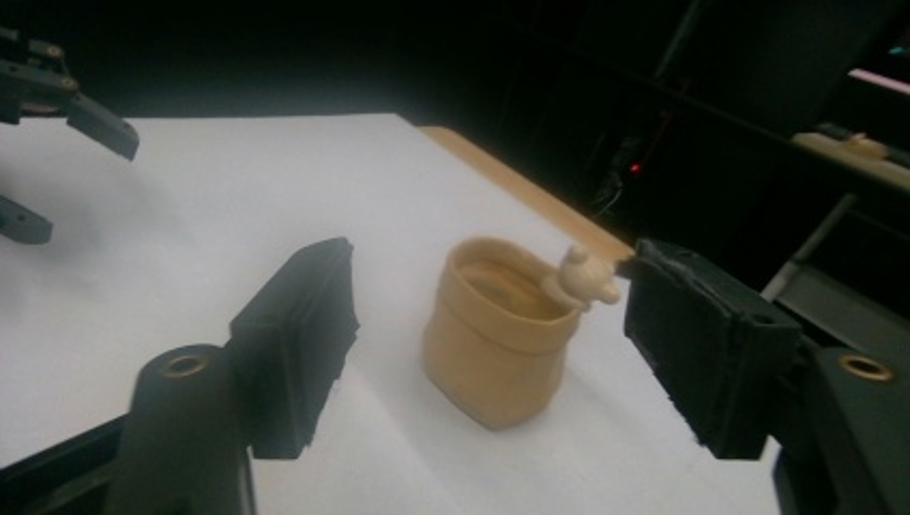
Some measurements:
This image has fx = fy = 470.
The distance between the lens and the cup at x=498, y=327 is 22.5 centimeters.
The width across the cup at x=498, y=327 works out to 7.3 centimeters.
